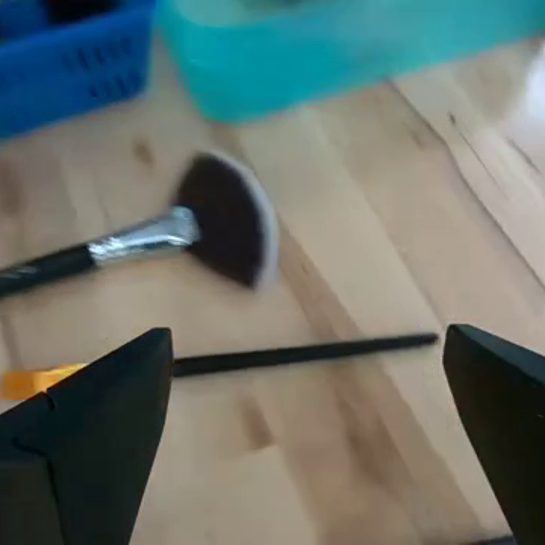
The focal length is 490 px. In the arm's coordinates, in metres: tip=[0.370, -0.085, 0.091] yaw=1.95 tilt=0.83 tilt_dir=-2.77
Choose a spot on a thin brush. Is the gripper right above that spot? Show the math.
Thin brush: at (308, 353)
Going straight down, the gripper lands at: (300, 428)
Offset right in the image: about 0.004 m
Offset up in the image: about 0.030 m
Image right, in the arm's axes = (cos(yaw), sin(yaw)) = (cos(1.95), sin(1.95)) = (-0.370, 0.929)
Image up, in the arm's axes = (-sin(yaw), cos(yaw)) = (-0.929, -0.370)
Move = offset right * image right + offset up * image up = 0.004 * (-0.370, 0.929) + 0.030 * (-0.929, -0.370) = (-0.029, -0.007) m
Target = tip + move = (0.370, -0.085) + (-0.029, -0.007) = (0.341, -0.092) m
Distance to move = sqrt((-0.029)^2 + (-0.007)^2) = 0.030 m
Lined up (within 0.02 m)? 0.030 >= 0.02, so no
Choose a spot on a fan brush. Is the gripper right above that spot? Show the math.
Fan brush: at (120, 247)
Going straight down, the gripper lands at: (300, 428)
Offset right in the image: about -0.079 m
Offset up in the image: about 0.075 m
Image right, in the arm's axes = (cos(yaw), sin(yaw)) = (cos(1.95), sin(1.95)) = (-0.370, 0.929)
Image up, in the arm's axes = (-sin(yaw), cos(yaw)) = (-0.929, -0.370)
Move = offset right * image right + offset up * image up = -0.079 * (-0.370, 0.929) + 0.075 * (-0.929, -0.370) = (-0.040, -0.101) m
Target = tip + move = (0.370, -0.085) + (-0.040, -0.101) = (0.330, -0.186) m
Distance to move = sqrt((-0.040)^2 + (-0.101)^2) = 0.109 m
Lined up (within 0.02 m)? 0.109 >= 0.02, so no
